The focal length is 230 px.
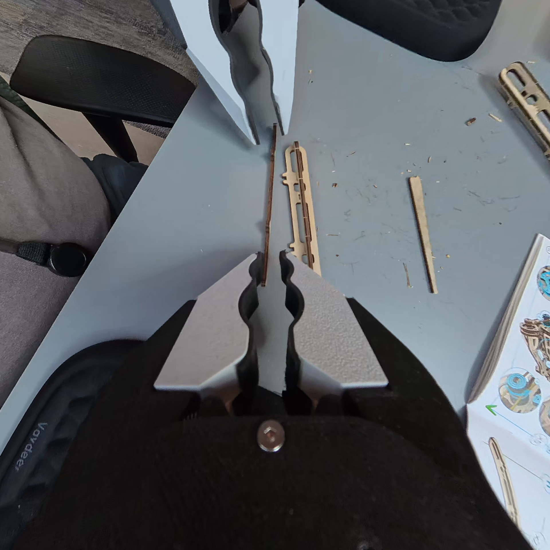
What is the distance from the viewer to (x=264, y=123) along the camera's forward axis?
18.9cm

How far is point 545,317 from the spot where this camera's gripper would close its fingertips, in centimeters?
21.1

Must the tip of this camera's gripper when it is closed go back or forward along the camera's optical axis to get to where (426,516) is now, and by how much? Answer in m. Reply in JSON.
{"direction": "back", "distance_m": 0.113}

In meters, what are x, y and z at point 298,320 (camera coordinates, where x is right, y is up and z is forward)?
(0.009, -0.017, 0.085)

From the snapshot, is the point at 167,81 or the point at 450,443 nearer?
the point at 450,443

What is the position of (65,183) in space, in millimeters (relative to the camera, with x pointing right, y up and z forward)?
(-203, 89, 224)

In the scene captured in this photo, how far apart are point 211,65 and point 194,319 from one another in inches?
6.12

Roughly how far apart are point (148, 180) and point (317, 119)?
14.4 cm

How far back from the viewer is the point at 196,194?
6.82 inches

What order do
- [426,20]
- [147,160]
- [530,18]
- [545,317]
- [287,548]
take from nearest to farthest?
[287,548], [545,317], [426,20], [530,18], [147,160]

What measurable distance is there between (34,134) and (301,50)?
0.882 feet

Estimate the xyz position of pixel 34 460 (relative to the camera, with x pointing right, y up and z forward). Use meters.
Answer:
(-0.127, -0.098, 0.121)

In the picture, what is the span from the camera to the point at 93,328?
152mm

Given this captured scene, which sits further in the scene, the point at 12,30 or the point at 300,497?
the point at 12,30

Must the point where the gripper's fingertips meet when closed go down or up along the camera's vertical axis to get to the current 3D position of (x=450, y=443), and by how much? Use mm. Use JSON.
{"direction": "down", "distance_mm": 51}

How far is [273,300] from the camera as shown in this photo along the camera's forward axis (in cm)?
16.5

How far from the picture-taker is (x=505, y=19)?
229mm

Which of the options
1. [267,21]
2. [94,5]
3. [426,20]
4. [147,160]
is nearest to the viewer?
[267,21]

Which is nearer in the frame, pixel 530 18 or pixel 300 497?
pixel 300 497

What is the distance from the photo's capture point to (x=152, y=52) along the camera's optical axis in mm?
1027

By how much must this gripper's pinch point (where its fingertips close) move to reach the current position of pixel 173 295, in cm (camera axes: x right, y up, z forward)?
(-6.8, -2.8, 0.6)

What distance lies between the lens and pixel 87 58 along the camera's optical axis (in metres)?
0.301

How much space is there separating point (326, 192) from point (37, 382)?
233mm

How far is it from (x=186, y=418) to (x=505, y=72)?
0.338 metres

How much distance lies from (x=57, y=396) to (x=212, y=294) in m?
0.114

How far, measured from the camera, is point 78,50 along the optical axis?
303 mm

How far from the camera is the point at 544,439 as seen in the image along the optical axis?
0.513ft
